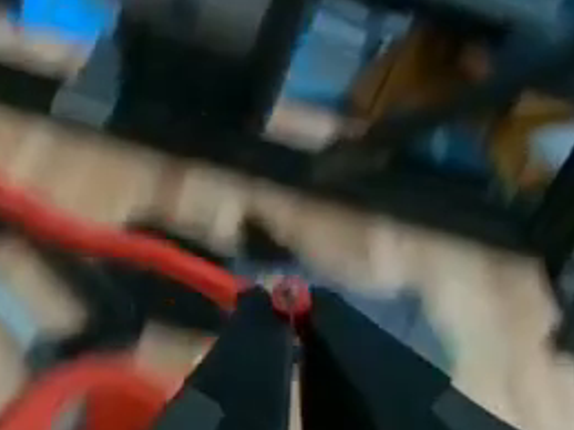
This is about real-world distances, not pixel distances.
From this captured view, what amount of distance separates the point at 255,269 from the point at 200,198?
10.6cm

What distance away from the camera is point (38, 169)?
540mm

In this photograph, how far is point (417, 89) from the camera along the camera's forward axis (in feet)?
4.503

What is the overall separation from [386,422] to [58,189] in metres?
0.496

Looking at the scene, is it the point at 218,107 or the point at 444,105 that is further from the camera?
the point at 444,105

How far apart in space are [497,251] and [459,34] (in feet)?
1.279

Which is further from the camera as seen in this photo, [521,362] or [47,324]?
[521,362]

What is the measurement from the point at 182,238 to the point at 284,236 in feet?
0.337

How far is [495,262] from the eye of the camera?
2.111ft

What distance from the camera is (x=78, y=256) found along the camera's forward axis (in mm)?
461

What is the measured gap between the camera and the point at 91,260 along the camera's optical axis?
1.517 feet

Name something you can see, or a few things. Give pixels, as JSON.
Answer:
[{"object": "red cord", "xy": [284, 304]}]

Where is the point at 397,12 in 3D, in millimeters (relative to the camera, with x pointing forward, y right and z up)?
(931, 138, 259)

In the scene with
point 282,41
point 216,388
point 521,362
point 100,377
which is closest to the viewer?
point 216,388

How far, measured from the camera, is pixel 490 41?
0.942 metres

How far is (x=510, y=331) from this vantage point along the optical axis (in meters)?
0.566

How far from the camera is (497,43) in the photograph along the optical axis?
3.098 ft

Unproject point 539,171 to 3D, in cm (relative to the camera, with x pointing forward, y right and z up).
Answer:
(98.1, 32.7, 5.7)
